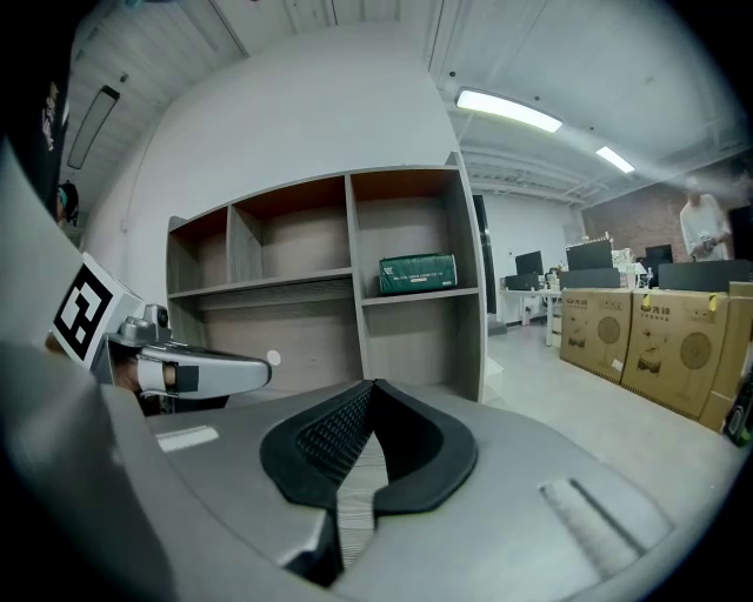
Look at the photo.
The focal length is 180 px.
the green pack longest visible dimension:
16.5 cm
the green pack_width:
7.6 cm
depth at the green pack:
35.8 cm
